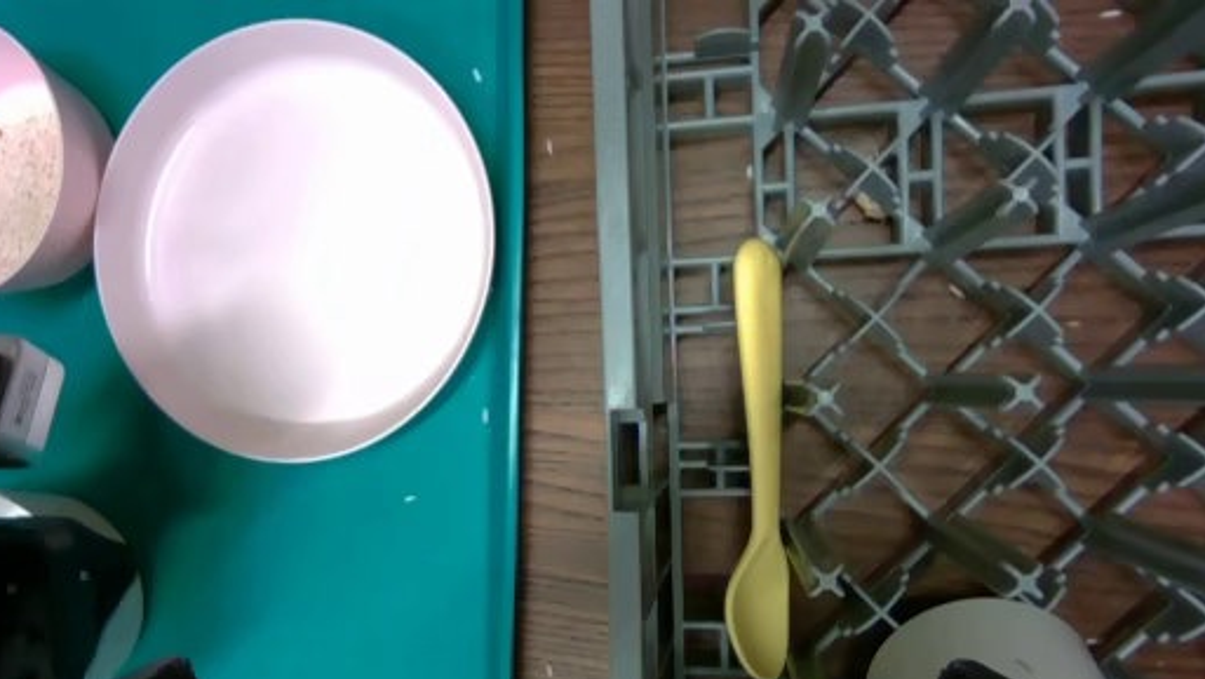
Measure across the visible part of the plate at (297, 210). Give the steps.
Real span ≈ 17.9 cm
Edges: (97, 241), (492, 241)
Span in the image = 492 − 97 = 395 px
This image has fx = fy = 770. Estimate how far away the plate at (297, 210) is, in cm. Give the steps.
Depth = focal length × real span / span in the image = 770 × 17.9 / 395 = 34.9 cm
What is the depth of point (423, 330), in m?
0.329
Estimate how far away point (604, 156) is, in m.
0.213
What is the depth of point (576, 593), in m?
0.326
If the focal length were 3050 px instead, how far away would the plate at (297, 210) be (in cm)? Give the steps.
Depth = focal length × real span / span in the image = 3050 × 17.9 / 395 = 138.2 cm
